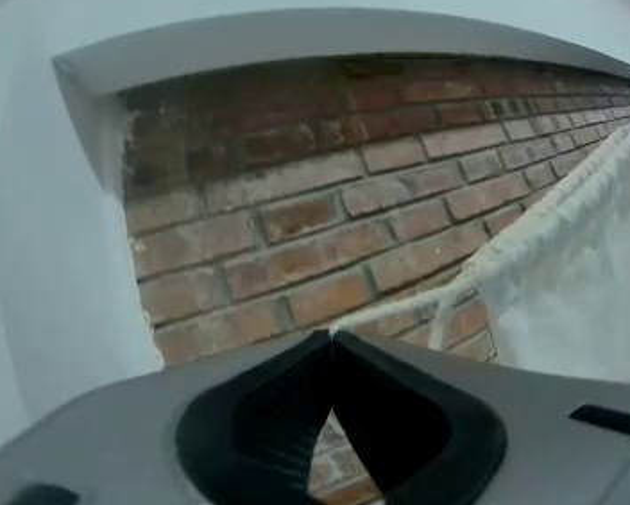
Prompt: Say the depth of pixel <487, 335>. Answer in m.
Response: 0.407 metres.

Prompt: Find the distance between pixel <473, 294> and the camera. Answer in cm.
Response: 40.9 centimetres.

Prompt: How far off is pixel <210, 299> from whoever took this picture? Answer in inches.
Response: 13.3 inches.

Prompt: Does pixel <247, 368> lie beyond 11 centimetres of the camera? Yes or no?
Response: No.

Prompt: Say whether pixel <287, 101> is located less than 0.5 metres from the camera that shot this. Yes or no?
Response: Yes.

